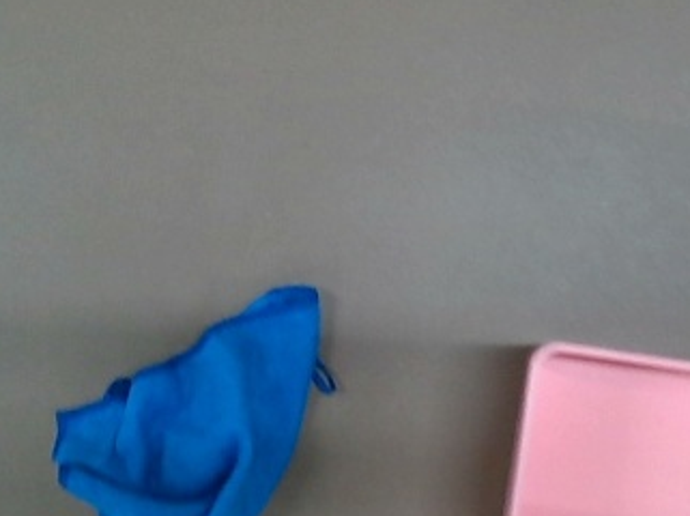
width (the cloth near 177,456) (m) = 0.11
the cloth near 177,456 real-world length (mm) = 158
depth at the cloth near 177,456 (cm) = 50
